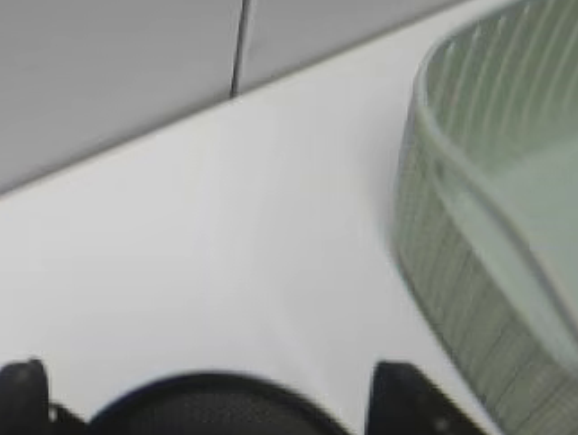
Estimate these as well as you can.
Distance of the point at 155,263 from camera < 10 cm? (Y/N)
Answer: N
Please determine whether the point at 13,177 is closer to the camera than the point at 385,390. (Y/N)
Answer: N
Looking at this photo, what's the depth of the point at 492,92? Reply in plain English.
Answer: About 33.2 cm from the camera.
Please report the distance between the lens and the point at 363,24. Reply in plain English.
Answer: Estimated at 41.1 cm.
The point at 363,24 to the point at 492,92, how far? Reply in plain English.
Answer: Straight line: 9.9 cm.
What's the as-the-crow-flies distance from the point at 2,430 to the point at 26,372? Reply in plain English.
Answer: roughly 1.6 cm
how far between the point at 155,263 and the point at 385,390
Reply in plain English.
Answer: I get 23.5 cm.
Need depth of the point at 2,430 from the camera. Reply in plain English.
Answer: Close to 9.4 cm.
